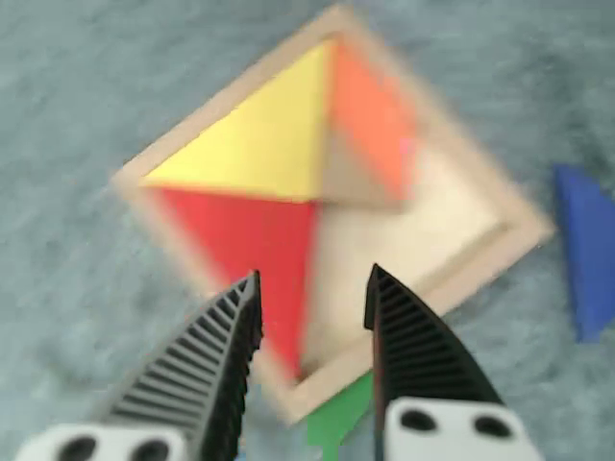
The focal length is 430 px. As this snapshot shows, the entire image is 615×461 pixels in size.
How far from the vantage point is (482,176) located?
0.172 metres

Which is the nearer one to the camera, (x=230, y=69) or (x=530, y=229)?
(x=530, y=229)

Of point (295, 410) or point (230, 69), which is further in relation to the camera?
point (230, 69)

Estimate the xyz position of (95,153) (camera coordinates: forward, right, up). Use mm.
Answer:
(193, -93, 35)

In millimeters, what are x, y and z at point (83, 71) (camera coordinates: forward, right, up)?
(198, -101, 73)

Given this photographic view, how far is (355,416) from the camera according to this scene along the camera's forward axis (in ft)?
0.538

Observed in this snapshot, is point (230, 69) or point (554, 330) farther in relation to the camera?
point (230, 69)

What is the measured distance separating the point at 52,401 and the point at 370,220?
0.153 meters

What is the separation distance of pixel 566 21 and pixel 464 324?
0.133 meters

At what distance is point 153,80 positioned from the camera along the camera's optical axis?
0.637ft

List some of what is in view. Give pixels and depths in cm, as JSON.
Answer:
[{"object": "orange triangle", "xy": [371, 114], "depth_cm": 17.7}, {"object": "square wooden tray", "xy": [226, 97], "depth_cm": 18.2}, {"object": "yellow triangle", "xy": [258, 143], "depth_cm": 17.8}, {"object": "red triangle", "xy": [245, 236], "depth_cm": 17.2}]

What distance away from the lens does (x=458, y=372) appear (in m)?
0.087

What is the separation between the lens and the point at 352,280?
173 mm

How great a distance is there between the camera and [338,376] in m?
0.162

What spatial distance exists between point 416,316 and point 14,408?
0.584ft

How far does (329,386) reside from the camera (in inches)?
6.39

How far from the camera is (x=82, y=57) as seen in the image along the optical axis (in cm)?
19.9

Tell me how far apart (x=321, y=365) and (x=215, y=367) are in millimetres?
87
